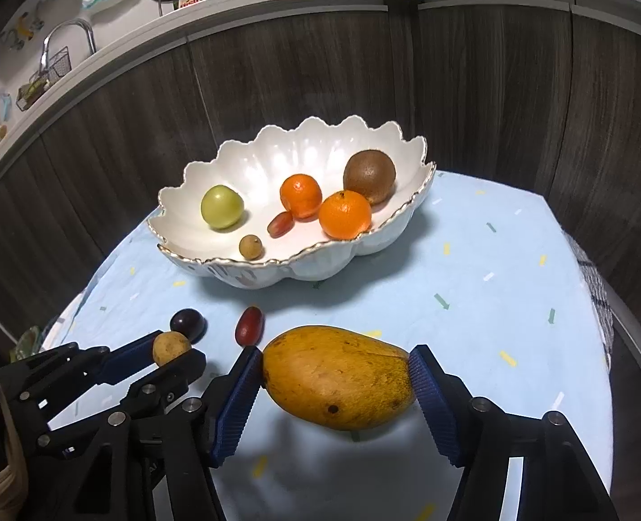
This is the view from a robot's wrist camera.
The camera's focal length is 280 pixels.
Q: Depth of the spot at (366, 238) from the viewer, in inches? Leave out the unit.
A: 6.9
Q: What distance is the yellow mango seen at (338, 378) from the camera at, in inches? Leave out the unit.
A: 4.0
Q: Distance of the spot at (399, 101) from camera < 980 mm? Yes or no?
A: yes
